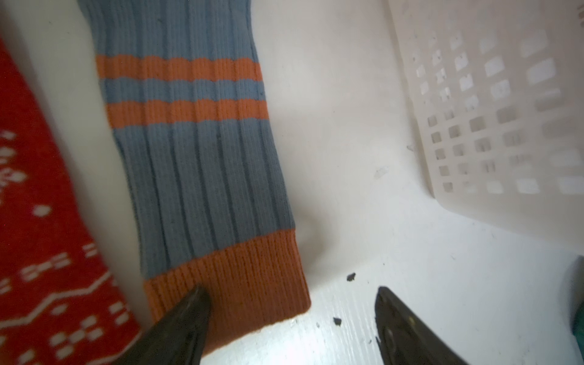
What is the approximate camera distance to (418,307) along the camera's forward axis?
0.453 ft

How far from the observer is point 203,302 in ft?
0.30

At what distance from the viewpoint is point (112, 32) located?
8.8cm

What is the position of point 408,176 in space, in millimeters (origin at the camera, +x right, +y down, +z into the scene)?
(83, -3, 143)

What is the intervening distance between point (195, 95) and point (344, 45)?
9.9 centimetres

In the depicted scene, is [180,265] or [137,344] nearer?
[137,344]

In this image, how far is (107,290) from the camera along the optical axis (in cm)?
8.2

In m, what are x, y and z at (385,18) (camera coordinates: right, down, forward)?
(0.069, -0.110, 0.147)

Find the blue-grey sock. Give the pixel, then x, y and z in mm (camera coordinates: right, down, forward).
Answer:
[195,157], at (-45, -10, 96)

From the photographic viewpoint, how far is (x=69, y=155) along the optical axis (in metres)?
0.08

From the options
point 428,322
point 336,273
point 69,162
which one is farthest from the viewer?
point 428,322

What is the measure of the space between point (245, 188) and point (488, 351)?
8.65 inches

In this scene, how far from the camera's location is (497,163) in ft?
0.33

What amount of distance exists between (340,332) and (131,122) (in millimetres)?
147

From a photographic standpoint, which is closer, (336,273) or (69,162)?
(69,162)

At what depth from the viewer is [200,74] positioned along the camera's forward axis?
99mm

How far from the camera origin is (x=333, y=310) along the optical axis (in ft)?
0.38

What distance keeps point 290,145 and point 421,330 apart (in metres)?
0.09
